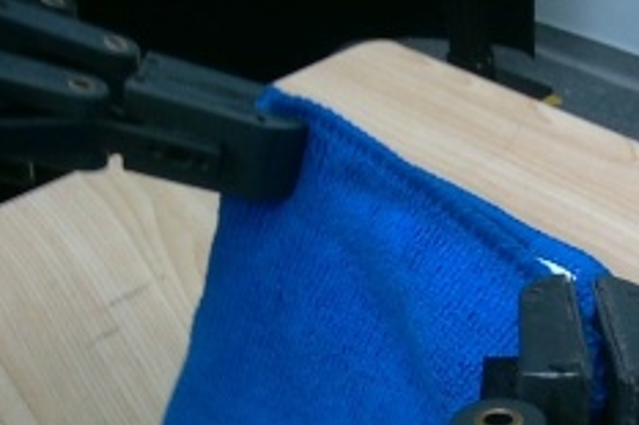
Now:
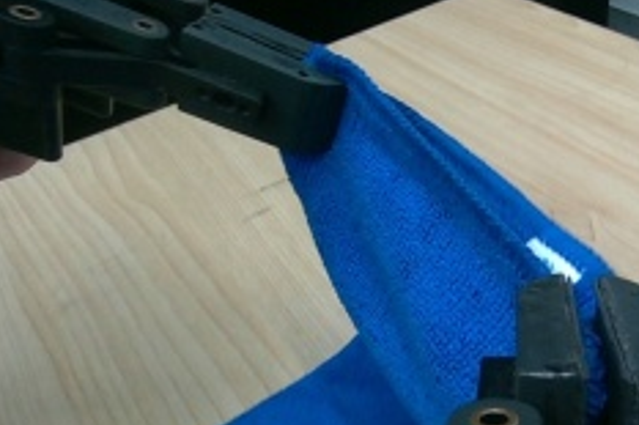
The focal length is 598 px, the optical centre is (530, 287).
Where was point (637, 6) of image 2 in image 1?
[564, 20]
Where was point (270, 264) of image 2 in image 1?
[112, 403]
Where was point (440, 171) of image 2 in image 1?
moved
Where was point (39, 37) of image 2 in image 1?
moved
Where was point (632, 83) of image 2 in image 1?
[523, 151]
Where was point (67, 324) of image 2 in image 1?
out of view
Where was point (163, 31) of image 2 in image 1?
moved
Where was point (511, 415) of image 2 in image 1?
on the gripper
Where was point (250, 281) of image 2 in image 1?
out of view
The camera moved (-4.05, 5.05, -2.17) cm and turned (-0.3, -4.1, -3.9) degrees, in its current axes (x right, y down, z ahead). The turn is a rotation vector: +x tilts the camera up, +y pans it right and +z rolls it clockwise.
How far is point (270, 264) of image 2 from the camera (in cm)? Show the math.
Match in image 1: (112, 403)
Lens distortion: small
Without the rotation = (112, 403) rotated by (0.3, 4.1, 3.9) degrees = (167, 369)
Disparity in y = 369 − 264 = 105 px
Pixels from centre = 369 − 287 = 82 px
Depth = (focal length × move down − pixels from centre × move ahead) ÷ disparity = (598 × 5.05 − 82 × (-2.17)) ÷ 105 = (3019.9 − (-177.94)) ÷ 105 = 3197.84 ÷ 105 = 30.5 cm
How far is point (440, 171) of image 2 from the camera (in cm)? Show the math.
Match in image 1: it moved, so can't triangulate
Depth by eye ≈ 14.7 cm
